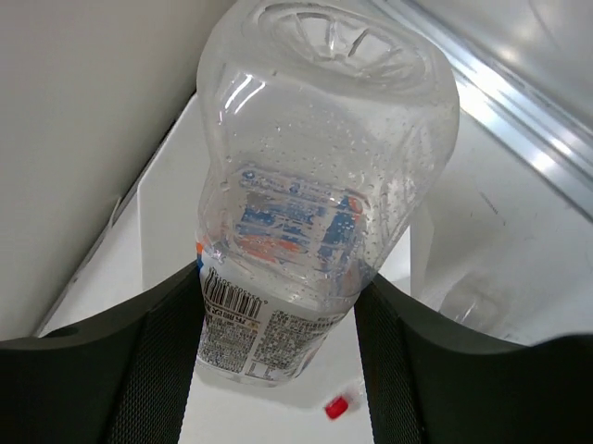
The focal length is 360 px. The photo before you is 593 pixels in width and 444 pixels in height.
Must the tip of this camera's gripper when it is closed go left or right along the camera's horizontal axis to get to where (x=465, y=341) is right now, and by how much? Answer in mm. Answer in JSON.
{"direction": "right", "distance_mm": 40}

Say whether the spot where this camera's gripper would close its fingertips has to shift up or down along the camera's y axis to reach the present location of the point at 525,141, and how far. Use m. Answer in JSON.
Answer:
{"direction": "up", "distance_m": 0.115}

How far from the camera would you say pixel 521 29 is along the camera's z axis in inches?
15.32

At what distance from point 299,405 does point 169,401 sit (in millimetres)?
497

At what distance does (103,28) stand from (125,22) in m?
0.03

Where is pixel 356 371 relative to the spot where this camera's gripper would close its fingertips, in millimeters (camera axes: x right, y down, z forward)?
(89, 185, 356)

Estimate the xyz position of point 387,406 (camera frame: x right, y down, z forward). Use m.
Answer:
(0.024, 0.047, 0.094)

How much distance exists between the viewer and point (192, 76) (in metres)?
0.61

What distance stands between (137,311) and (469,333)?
80mm

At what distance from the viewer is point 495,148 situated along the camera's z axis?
1.384 feet

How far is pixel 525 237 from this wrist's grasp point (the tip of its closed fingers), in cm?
37.3

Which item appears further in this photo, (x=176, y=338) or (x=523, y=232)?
(x=523, y=232)

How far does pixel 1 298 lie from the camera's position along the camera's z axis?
28.17 inches

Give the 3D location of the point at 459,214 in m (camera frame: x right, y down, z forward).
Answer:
(0.198, -0.016, 0.441)

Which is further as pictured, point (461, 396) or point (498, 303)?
point (498, 303)

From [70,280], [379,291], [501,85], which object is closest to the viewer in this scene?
[379,291]

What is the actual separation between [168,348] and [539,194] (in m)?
0.44

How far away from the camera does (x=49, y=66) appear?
1.482 ft

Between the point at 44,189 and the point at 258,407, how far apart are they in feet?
1.64

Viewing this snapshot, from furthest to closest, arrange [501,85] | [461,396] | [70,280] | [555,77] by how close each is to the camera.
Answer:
[70,280] > [501,85] > [555,77] > [461,396]

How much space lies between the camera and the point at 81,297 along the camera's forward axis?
785 millimetres

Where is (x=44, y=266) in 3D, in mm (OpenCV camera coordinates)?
(-515, 80, 731)

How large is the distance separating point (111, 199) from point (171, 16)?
372mm

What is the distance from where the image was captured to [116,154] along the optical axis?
2.080 feet

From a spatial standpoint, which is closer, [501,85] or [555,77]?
[555,77]

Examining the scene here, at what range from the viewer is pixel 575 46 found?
36.1 cm

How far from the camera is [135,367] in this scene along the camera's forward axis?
0.08 m
